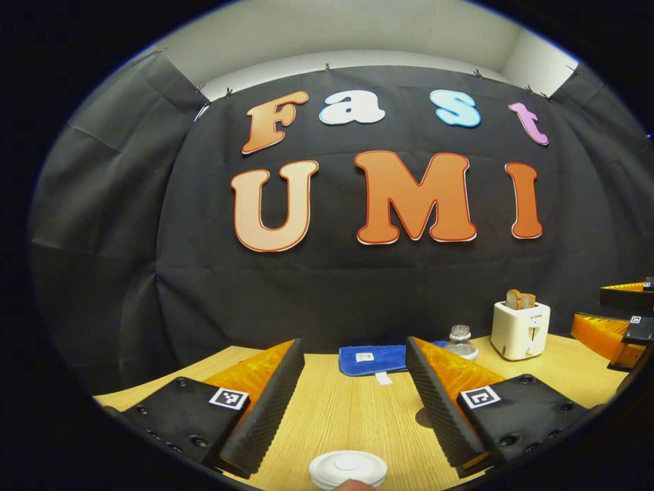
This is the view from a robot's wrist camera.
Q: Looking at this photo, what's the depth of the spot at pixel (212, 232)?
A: Approximately 0.682 metres.
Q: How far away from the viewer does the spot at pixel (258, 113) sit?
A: It's 0.700 metres away.
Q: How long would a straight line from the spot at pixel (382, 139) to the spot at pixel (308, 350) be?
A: That's roughly 0.826 metres.
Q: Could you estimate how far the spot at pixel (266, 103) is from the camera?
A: Maybe 0.697 metres.
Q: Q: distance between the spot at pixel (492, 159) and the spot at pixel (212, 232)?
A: Estimated: 1.006 metres.
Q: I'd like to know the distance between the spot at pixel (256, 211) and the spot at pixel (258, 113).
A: I'd say 0.479 metres.
